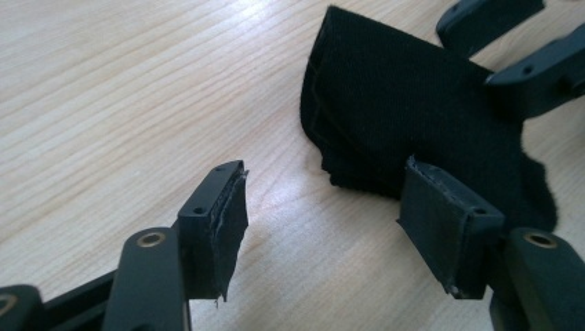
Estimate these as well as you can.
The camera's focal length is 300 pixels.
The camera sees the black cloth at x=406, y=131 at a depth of 0.10 m.
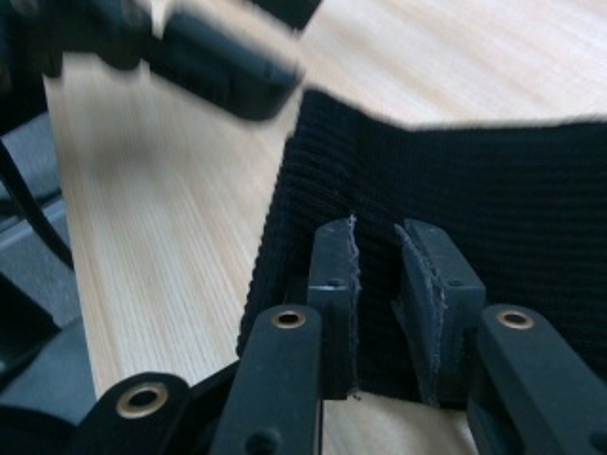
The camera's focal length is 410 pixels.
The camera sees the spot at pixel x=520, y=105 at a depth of 0.15 m.
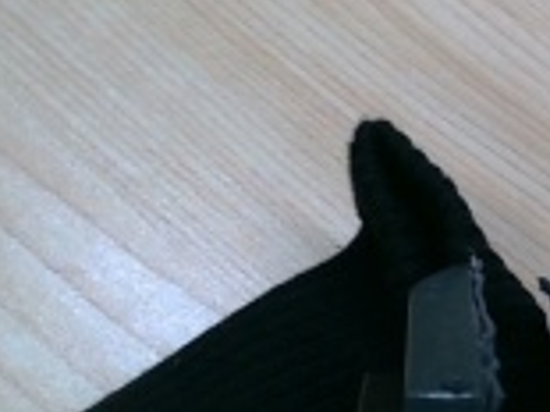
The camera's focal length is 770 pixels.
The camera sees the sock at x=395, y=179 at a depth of 0.13 m.
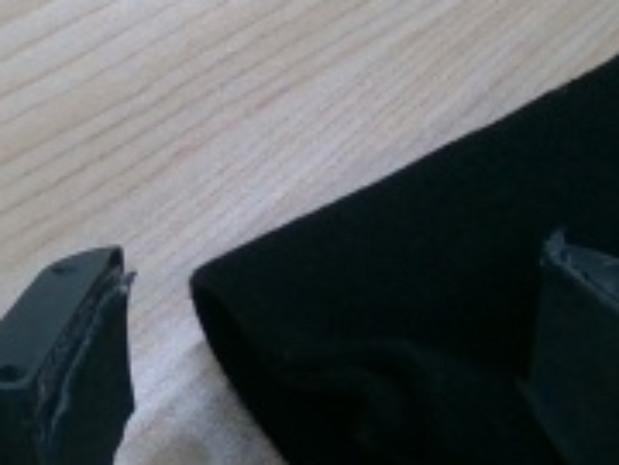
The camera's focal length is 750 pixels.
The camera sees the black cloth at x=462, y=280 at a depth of 0.10 m.
